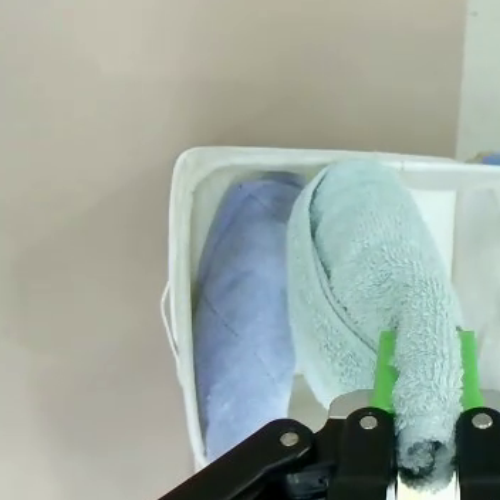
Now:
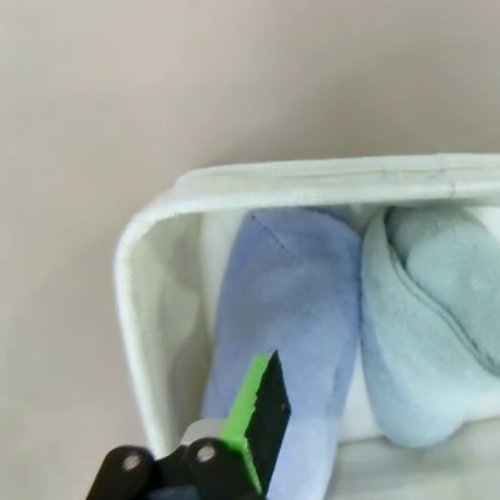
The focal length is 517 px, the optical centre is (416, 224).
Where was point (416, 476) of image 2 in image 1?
hidden
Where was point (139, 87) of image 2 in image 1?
[151, 75]
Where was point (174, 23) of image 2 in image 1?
[184, 28]
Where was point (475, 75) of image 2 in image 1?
[404, 93]
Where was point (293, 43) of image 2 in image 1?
[274, 56]
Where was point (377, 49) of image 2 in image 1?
[335, 66]
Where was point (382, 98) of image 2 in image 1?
[336, 104]
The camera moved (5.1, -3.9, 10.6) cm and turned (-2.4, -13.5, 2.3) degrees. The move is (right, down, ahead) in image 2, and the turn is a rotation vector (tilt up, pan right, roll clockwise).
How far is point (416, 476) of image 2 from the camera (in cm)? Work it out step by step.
Match in image 1: hidden, so can't triangulate
Depth by eye ≈ 33.2 cm
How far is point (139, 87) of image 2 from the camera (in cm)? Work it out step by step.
Match in image 1: (151, 75)
Lens distortion: too large to triangulate
Depth by eye ≈ 28.9 cm
